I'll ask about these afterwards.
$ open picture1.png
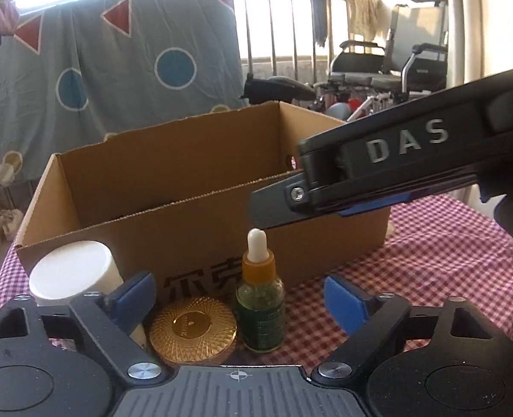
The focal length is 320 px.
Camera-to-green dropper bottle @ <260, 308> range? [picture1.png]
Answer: Depth: 7.4 inches.
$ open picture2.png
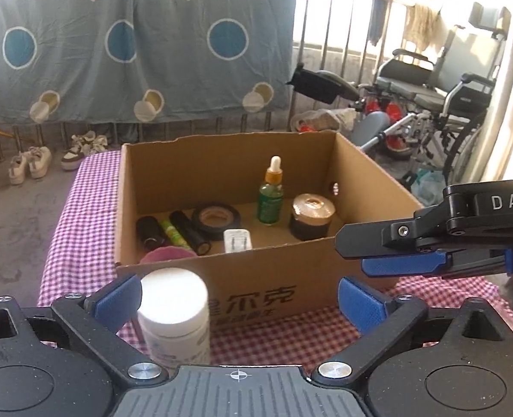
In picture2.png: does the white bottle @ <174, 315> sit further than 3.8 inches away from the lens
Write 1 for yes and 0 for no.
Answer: 1
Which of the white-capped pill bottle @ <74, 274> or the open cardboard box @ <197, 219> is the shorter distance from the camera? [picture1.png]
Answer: the white-capped pill bottle
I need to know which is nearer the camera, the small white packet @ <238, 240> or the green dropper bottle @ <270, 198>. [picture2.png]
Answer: The small white packet.
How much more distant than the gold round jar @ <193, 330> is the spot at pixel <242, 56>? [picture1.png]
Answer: 54.5 inches more distance.
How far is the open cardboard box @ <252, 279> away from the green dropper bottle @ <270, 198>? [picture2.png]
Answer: About 6.5 inches apart.
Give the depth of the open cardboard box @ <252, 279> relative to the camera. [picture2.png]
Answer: It's 10.0 inches away.
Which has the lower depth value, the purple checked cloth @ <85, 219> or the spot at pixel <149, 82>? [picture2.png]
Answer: The closer one is the purple checked cloth @ <85, 219>.
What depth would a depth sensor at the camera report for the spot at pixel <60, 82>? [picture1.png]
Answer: About 46.6 inches.
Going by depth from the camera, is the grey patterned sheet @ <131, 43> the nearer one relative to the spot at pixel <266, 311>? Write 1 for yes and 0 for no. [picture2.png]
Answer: 0
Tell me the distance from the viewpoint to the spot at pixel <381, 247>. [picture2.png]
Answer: It's about 5.7 inches away.
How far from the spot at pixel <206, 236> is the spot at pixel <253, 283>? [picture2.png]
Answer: Roughly 5.7 inches in a straight line.
